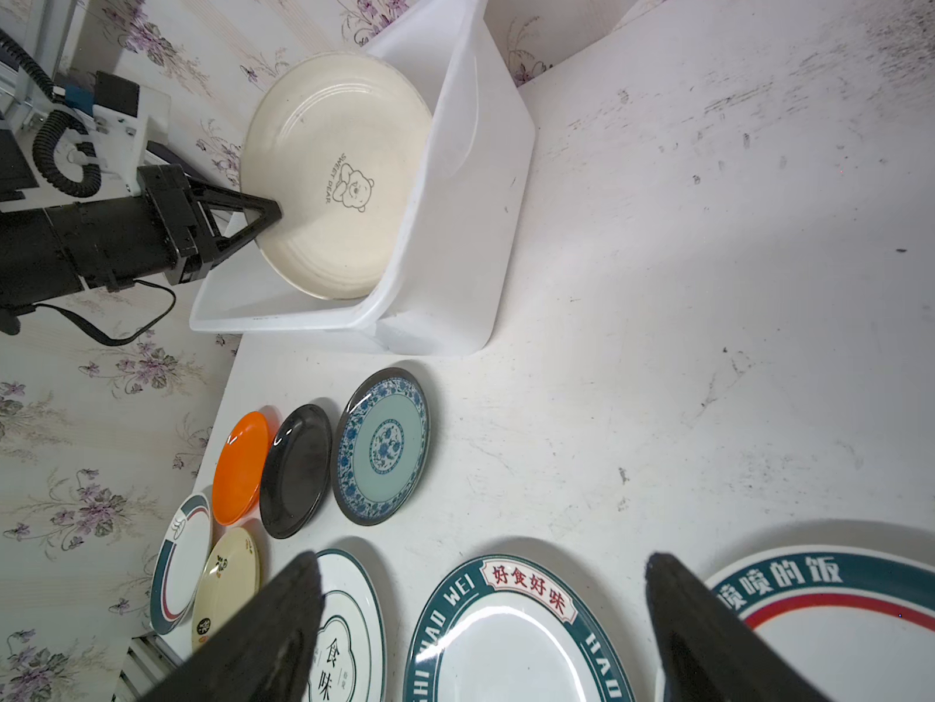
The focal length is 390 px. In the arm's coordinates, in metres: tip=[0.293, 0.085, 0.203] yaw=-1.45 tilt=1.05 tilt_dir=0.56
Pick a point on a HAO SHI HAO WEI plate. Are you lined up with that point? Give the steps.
HAO SHI HAO WEI plate: at (883, 627)
Where the gripper would land if lowered vertically: (670, 559)
Offset right in the image ≈ 0.088 m
Offset up in the image ≈ -0.025 m
Image right, in the arm's axes = (cos(yaw), sin(yaw)) = (cos(-1.45), sin(-1.45)) = (0.121, -0.993)
Image up, in the arm's axes = (-sin(yaw), cos(yaw)) = (0.993, 0.121)
Move = offset right * image right + offset up * image up = 0.088 * (0.121, -0.993) + (-0.025) * (0.993, 0.121) = (-0.014, -0.090) m
Goal = tip + move = (0.293, 0.085) + (-0.014, -0.090) = (0.279, -0.005) m
Distance to move = sqrt((-0.014)^2 + (-0.090)^2) = 0.091 m
Lined up (within 0.02 m)? 0.091 >= 0.02, so no
